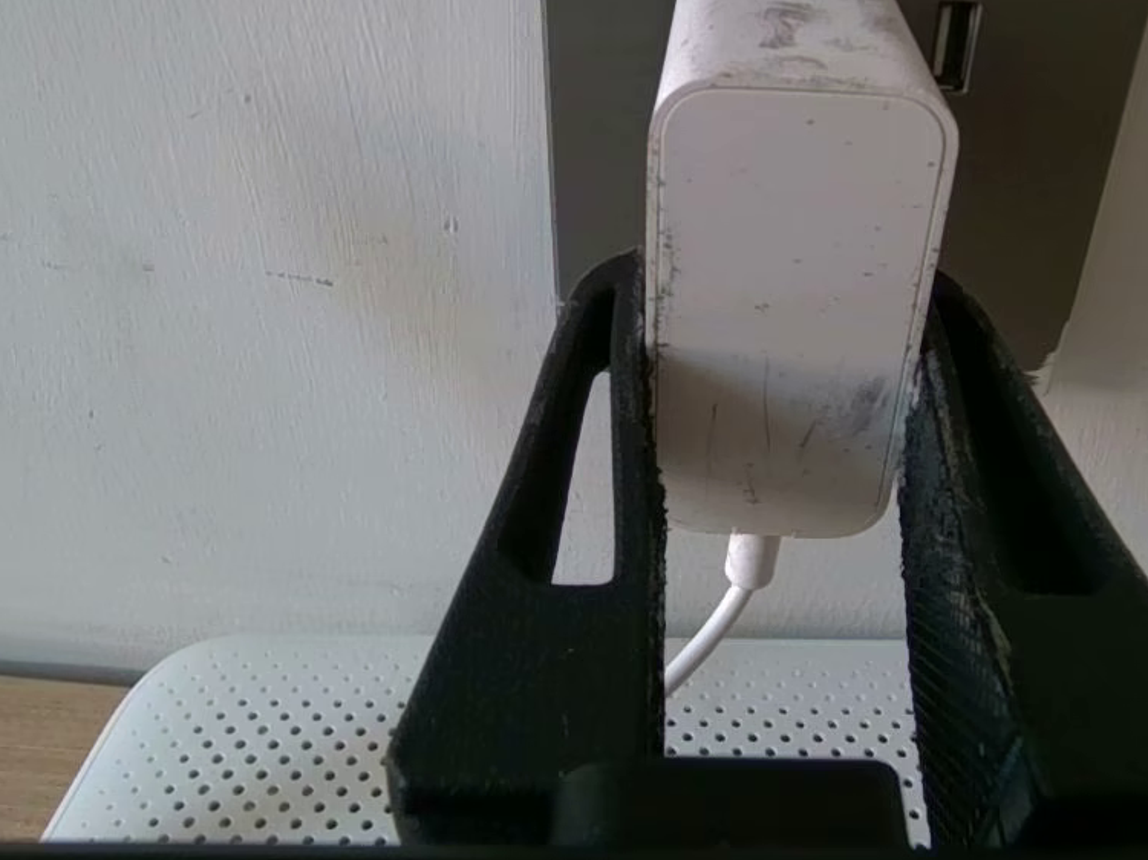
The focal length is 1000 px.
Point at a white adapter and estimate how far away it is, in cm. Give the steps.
Location: (795, 273)
Edges: (647, 242), (936, 256)
Apparent size = sqrt((936 - 647)**2 + (256 - 242)**2) = 289 px
Actual size ~ 3.1 cm
Depth = focal length * actual size / apparent size = 1000 * 3.1 / 289 = 10.7 cm
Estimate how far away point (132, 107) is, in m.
0.183
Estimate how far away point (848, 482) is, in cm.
12.4
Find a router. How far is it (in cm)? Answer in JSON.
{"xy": [314, 732], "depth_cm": 20.7}
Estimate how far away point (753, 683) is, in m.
0.213
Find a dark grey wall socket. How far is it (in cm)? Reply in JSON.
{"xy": [1047, 149], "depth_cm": 16.0}
